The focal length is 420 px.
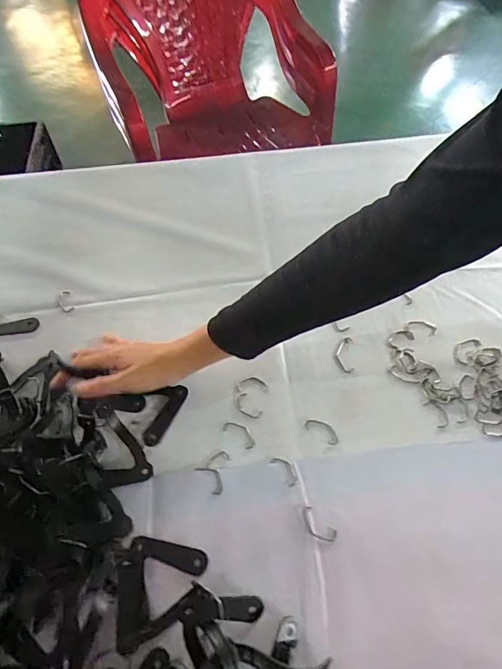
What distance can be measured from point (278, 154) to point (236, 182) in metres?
0.101

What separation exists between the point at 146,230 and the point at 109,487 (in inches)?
14.89

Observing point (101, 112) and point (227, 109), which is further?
point (101, 112)

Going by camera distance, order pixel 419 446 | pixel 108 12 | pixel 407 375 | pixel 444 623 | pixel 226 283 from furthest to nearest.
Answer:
pixel 108 12 > pixel 226 283 > pixel 407 375 > pixel 419 446 > pixel 444 623

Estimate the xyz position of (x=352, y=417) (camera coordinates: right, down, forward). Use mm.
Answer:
(112, 92, 465)

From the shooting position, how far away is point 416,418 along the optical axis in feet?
1.502

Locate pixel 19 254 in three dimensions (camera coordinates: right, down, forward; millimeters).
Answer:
(-343, -118, 623)

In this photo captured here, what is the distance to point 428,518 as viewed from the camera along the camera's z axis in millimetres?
412

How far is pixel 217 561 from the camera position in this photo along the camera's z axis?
0.390m

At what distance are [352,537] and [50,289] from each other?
1.590 ft

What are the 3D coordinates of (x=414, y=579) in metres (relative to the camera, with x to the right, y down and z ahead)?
(0.149, 0.223, 0.383)

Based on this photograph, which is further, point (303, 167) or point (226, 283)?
point (303, 167)

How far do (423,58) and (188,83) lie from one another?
1.666 metres

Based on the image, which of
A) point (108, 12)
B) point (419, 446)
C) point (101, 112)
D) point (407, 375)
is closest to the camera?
point (419, 446)

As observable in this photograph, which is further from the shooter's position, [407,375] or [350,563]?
[407,375]

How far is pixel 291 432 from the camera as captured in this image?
456mm

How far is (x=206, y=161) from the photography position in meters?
0.717

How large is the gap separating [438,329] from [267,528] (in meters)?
0.309

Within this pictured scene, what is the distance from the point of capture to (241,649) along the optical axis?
0.340 meters

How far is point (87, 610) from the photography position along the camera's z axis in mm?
363

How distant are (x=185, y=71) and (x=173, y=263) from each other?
2.614ft

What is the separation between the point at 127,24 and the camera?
3.685 feet

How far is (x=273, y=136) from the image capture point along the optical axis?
1.073 metres
